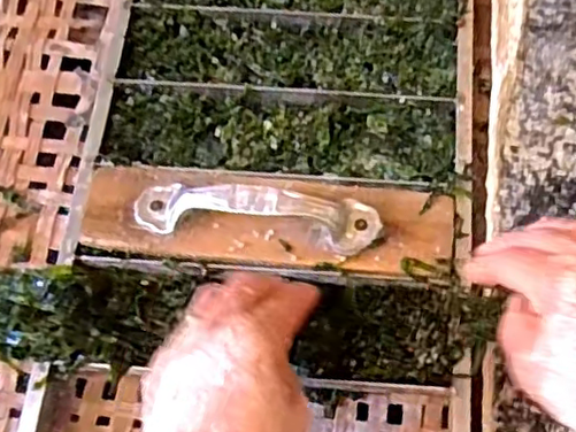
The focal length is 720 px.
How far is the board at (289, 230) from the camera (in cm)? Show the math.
Opposite edges: (83, 209), (452, 237)
Real span ≈ 21.8 cm
Apparent span = √((452 - 83)² + (237 - 209)²) = 370 px
Depth = focal length × real span / apparent span = 720 × 21.8 / 370 = 42.4 cm
